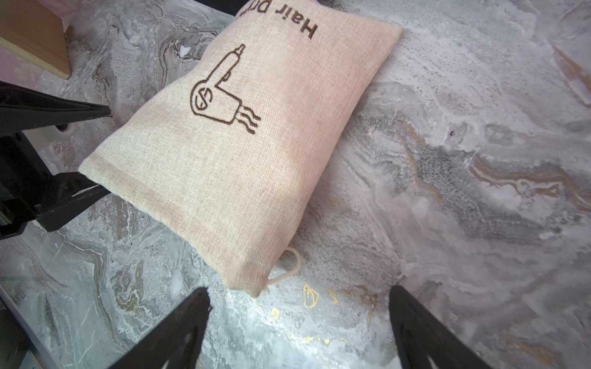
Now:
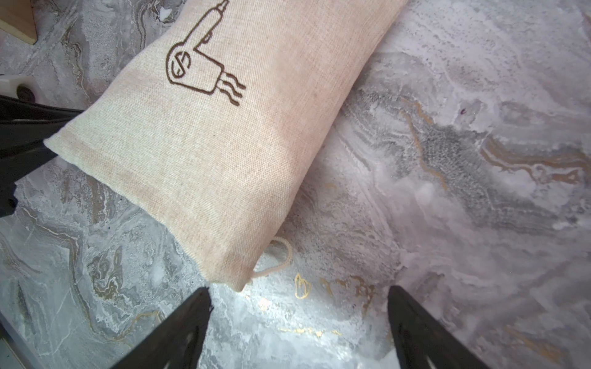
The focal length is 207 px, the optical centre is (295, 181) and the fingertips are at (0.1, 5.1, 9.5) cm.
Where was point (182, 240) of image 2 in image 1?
[203, 252]
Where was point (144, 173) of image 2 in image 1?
[166, 192]
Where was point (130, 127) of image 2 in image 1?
[156, 151]
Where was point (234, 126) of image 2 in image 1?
[250, 151]
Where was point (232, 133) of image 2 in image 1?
[248, 157]
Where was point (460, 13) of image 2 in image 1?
[445, 47]
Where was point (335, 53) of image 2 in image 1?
[335, 87]
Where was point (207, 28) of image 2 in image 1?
[226, 68]
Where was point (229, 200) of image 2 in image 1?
[246, 215]
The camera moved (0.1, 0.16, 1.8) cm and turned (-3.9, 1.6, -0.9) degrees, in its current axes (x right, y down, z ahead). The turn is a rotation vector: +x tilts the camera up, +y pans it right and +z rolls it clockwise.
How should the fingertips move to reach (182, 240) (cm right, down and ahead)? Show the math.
Same point in image 1: (203, 252)
Lens distortion: small
Corrected for the turn = (203, 252) rotated by (3.9, -1.6, 0.9) degrees = (197, 236)
Parallax in x = 197 - 182 = 15 px
Pixels from centre = 197 - 295 = -98 px
Depth = (focal length · move right - pixels from centre · move ahead) / parallax = (207 · 0.1 - (-98) · 1.8) / 15 = (20.7 - (-176.4)) / 15 = 197.1 / 15 = 13.1 cm
Right of the camera ≈ -7.2 cm
Down from the camera ≈ 3.5 cm
Offset = (right, down, depth) - fingertips = (-7.2, 3.5, 13.1) - (0.1, 5.1, 9.5) = (-7.3, -1.6, 3.6) cm
Would the fingertips close on that exact spot? no
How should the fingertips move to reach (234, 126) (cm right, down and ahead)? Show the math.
Same point in image 1: (250, 151)
Lens distortion: small, but non-square pixels can throw off triangulation
Estimated depth ≈ 12.9 cm
Right of the camera ≈ -3.8 cm
Down from the camera ≈ -3.2 cm
Offset = (right, down, depth) - fingertips = (-3.8, -3.2, 12.9) - (0.1, 5.1, 9.5) = (-3.9, -8.3, 3.4) cm
Would the fingertips close on that exact spot? no
